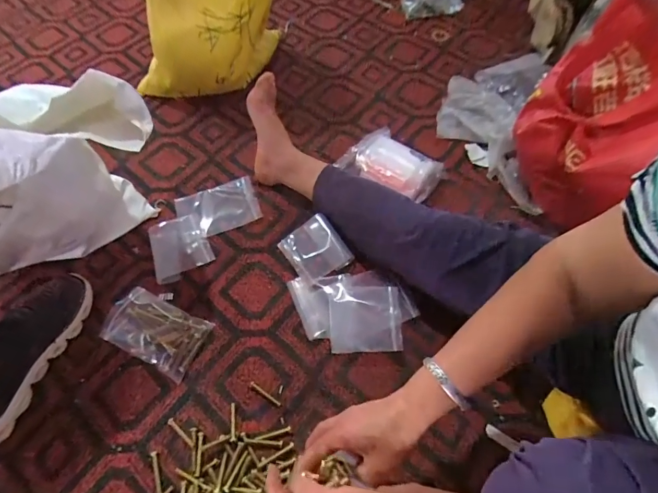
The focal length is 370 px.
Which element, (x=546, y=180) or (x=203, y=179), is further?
(x=203, y=179)

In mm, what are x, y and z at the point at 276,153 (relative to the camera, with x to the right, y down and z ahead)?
(-92, -161, 647)

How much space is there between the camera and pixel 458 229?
0.530 m

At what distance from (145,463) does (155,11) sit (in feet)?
2.544

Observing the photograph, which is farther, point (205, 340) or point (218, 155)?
point (218, 155)

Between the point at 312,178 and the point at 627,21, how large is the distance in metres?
0.521

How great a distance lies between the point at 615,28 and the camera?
576 mm

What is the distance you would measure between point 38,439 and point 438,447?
0.560 m

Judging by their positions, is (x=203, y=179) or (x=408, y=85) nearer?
(x=203, y=179)

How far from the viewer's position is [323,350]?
0.576 m

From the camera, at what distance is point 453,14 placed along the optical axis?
1024mm

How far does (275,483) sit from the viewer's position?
0.335 m

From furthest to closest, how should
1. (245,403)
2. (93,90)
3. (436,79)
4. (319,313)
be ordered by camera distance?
(436,79) → (319,313) → (245,403) → (93,90)

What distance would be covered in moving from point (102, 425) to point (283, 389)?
0.260m

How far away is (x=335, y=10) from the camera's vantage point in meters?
1.011

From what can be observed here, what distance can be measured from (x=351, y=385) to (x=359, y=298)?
5.08 inches

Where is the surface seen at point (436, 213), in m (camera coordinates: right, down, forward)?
(0.160, -0.050, 0.568)

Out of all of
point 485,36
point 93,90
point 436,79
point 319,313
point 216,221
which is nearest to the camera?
point 93,90

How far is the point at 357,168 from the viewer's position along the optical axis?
0.701 m

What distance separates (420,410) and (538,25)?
97.8 centimetres

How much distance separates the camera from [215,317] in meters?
0.590

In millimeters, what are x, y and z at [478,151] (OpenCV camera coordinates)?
(297, -189, 762)

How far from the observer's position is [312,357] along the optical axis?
0.570 metres
